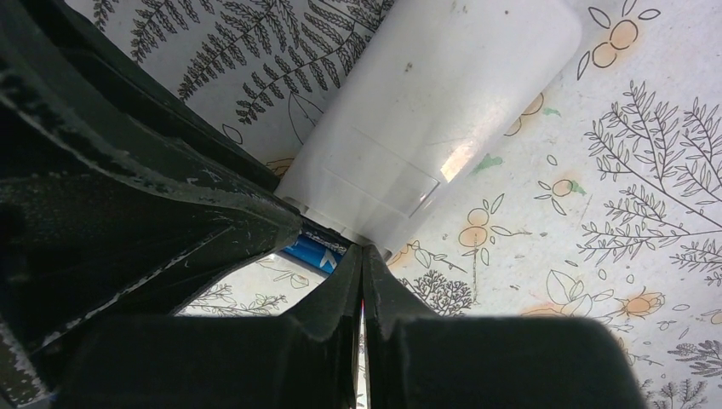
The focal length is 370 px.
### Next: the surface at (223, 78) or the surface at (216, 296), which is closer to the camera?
the surface at (223, 78)

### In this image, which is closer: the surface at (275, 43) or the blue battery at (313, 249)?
the surface at (275, 43)

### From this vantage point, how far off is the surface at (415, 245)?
16.6 centimetres

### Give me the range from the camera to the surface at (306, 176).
12.9 centimetres

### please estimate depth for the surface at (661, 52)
12.8 centimetres

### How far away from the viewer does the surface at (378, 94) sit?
11.5 centimetres

